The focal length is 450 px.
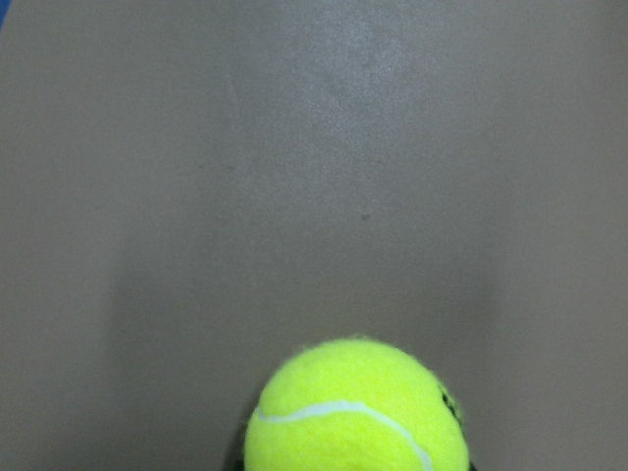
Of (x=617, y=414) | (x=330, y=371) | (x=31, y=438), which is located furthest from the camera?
(x=617, y=414)

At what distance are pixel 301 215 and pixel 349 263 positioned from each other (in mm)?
27

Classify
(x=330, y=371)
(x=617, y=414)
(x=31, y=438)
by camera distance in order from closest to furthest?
(x=330, y=371), (x=31, y=438), (x=617, y=414)

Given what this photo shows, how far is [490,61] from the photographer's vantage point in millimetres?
195

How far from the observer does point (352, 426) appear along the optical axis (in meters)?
0.115

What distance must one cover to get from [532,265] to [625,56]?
10.6 cm

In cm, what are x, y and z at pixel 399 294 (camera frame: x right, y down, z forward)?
(3.4, 2.5, 18.2)

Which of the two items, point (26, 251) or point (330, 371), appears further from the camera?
point (26, 251)

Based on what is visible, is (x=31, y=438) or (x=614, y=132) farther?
(x=614, y=132)

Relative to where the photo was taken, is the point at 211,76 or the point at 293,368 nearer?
the point at 293,368

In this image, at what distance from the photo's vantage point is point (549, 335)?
0.188 m

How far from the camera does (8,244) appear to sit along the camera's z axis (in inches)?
6.52

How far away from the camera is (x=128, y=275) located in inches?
6.68

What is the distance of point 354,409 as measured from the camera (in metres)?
0.117

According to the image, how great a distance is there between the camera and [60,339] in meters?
0.165

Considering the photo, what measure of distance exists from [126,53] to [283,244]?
0.316ft

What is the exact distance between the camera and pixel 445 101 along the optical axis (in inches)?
7.50

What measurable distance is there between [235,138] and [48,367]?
109mm

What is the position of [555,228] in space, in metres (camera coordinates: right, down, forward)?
(0.103, -0.002, 0.192)

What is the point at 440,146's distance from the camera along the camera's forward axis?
0.619 feet

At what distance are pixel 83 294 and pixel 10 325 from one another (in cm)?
2.7

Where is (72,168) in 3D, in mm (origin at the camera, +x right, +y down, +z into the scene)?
(-91, -25, 170)

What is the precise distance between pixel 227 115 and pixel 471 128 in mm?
102
